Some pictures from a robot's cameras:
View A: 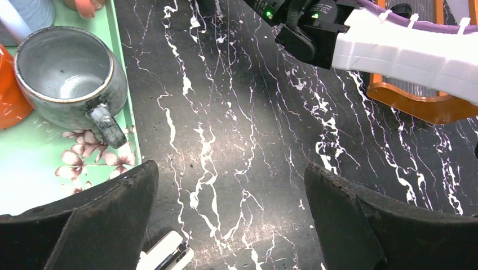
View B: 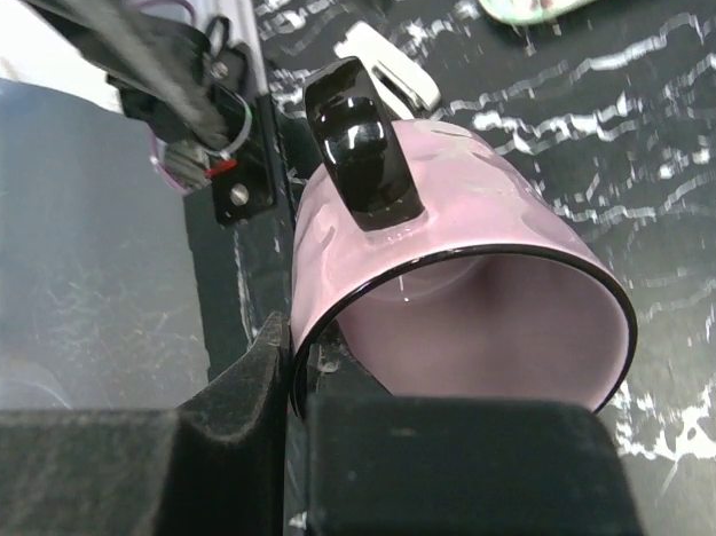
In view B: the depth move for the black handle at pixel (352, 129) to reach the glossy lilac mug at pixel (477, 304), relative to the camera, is farther
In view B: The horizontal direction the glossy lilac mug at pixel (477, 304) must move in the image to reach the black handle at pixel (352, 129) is left.
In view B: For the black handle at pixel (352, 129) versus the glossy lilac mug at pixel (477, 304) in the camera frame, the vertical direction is up.
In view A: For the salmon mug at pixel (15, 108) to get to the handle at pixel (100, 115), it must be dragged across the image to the right.
